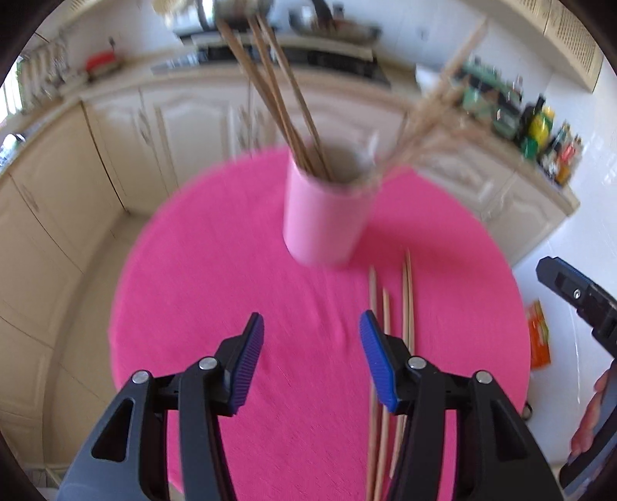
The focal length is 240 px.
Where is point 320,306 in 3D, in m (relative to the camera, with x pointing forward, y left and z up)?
(0.229, -0.009, -0.048)

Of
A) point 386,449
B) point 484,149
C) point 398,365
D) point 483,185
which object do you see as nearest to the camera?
point 398,365

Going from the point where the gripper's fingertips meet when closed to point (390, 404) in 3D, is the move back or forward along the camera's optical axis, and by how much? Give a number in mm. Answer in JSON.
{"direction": "back", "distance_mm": 65}

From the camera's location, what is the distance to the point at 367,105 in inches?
18.91

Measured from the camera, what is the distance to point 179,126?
0.594 meters

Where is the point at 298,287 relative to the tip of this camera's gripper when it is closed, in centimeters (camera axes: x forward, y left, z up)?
(10.7, 1.2, 0.5)

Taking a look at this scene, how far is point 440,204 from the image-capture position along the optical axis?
360 millimetres

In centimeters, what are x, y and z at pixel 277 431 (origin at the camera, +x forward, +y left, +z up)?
(15.9, 2.8, -14.6)

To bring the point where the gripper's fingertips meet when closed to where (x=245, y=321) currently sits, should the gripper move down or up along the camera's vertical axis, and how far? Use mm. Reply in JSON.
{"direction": "down", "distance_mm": 24}

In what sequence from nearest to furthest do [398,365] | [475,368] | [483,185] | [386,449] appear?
1. [398,365]
2. [386,449]
3. [475,368]
4. [483,185]

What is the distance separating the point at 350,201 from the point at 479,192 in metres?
0.690

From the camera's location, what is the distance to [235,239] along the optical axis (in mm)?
257

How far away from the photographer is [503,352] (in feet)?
0.736

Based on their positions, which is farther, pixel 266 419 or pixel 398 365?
pixel 266 419

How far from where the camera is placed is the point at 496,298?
0.890 feet

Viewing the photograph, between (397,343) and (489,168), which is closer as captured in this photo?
(397,343)

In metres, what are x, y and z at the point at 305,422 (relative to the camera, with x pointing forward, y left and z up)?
(0.167, 0.005, -0.140)

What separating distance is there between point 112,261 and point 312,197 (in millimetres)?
1257

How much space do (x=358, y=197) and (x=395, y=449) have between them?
227mm

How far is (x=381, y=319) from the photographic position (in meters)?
0.231

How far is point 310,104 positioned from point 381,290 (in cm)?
49.8

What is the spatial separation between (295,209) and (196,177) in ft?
2.485

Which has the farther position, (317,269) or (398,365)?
(317,269)

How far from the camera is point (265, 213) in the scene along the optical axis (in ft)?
0.930

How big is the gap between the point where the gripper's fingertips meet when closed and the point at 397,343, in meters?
0.054

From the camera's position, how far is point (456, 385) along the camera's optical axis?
0.208ft

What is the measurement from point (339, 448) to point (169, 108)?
0.873 m
